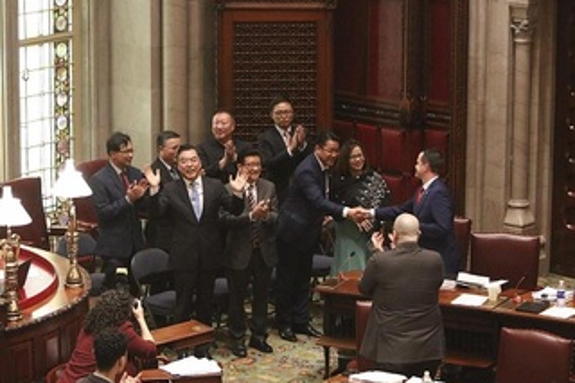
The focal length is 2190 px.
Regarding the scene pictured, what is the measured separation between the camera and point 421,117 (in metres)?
18.8

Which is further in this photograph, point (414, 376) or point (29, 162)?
point (29, 162)

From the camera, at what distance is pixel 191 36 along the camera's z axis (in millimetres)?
18820

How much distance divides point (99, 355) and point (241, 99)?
7.91m

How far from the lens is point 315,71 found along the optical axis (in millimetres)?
18682

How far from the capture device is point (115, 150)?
1657 centimetres

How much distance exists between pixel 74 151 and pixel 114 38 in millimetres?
1068

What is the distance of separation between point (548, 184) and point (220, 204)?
137 inches

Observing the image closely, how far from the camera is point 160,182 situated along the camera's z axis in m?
16.7

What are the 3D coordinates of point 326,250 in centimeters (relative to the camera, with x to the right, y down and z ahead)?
(31, 48, 1789)

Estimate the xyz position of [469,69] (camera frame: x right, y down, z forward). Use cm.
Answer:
(152, -102, 1833)

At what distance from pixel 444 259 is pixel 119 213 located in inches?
97.2

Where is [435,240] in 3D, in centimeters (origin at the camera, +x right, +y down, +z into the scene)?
(105, 35, 1567)

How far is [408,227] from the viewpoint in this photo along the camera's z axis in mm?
13933

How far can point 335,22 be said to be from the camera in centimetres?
1919

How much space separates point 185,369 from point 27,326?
3.88ft

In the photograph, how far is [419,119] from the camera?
18739 mm

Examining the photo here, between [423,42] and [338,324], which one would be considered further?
[423,42]

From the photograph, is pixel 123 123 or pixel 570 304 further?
pixel 123 123

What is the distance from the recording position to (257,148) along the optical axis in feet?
58.7

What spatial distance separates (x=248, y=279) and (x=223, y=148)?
51.7 inches
